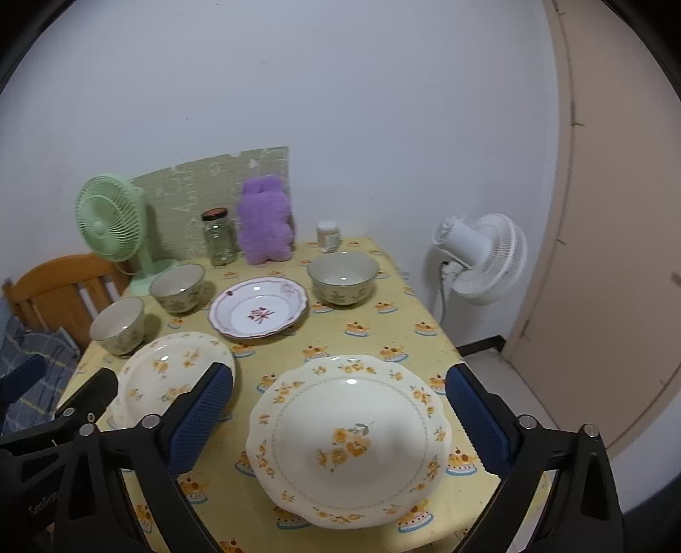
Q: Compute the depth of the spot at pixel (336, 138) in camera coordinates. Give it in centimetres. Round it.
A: ~60 cm
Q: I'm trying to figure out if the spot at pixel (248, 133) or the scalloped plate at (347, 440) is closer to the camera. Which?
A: The scalloped plate at (347, 440)
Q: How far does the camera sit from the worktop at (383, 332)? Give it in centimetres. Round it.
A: ~41 cm
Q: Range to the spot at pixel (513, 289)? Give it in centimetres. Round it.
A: ~103 cm
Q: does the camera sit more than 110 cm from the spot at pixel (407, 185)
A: No
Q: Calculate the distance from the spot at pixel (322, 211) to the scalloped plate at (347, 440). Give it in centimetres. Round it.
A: ~60 cm
